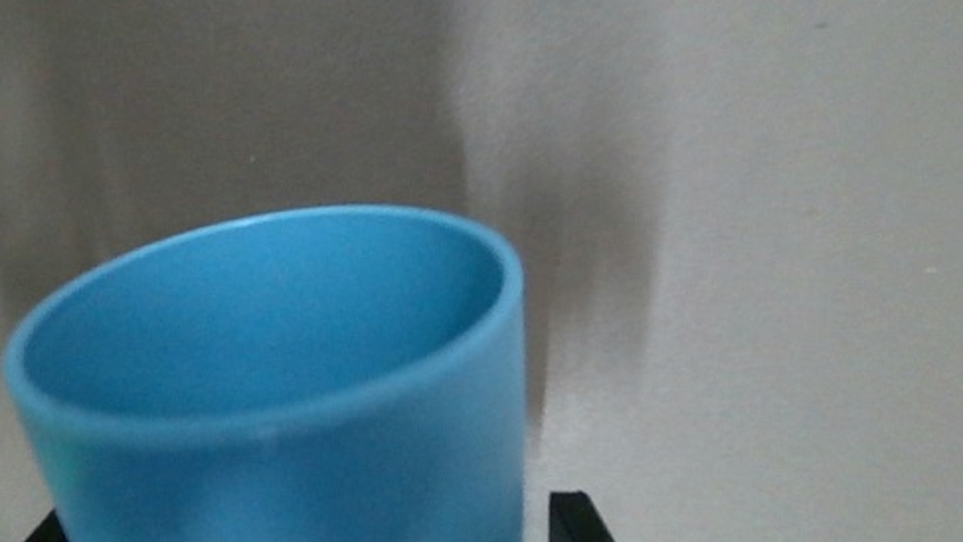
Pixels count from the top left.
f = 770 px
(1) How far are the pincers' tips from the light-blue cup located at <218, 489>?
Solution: about 7.5 cm
